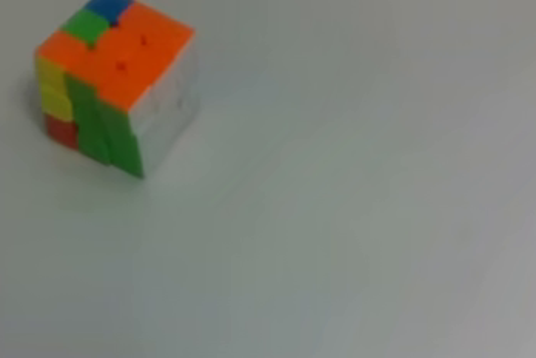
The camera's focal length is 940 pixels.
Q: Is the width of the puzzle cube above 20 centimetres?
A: No
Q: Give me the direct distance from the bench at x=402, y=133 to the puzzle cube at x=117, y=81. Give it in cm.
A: Roughly 14.7 centimetres
